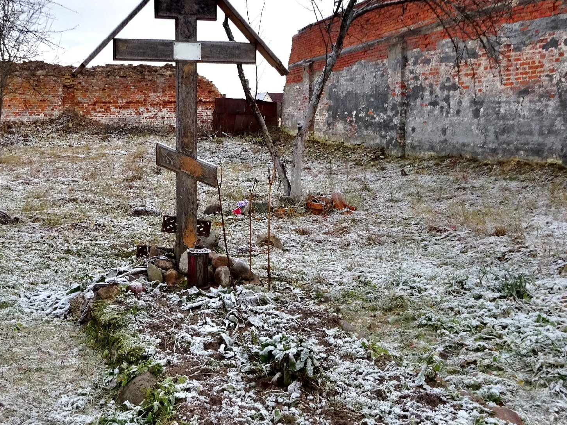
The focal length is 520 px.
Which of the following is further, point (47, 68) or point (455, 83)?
point (47, 68)

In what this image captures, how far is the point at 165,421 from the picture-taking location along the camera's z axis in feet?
8.06

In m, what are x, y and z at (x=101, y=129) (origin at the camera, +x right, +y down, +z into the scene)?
(-7.11, -3.25, 19.97)

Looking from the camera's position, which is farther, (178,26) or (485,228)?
(485,228)

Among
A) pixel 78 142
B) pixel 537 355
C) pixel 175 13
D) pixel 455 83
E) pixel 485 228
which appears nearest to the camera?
pixel 537 355

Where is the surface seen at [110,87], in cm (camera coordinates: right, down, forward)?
(-716, -513, 2133)

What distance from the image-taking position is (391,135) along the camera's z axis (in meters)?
13.8

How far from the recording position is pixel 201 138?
19.8 m

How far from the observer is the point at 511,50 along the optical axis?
1036 cm

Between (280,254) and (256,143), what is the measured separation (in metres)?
12.1

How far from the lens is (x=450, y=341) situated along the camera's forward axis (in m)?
3.81

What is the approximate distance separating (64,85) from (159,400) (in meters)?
20.7

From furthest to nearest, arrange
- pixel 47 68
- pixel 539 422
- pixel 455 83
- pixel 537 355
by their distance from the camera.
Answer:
pixel 47 68 > pixel 455 83 > pixel 537 355 > pixel 539 422

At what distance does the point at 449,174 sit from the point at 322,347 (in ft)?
26.2

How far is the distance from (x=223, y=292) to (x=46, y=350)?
4.65 ft

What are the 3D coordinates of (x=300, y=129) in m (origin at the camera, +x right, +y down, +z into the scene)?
(0.25, -1.35, 8.86)

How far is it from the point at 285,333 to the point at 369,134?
468 inches

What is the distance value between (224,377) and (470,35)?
29.1ft

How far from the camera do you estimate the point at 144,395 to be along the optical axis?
108 inches

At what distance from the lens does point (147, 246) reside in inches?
203

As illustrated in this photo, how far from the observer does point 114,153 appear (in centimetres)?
1463

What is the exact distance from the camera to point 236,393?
280cm

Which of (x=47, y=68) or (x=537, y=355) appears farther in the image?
(x=47, y=68)
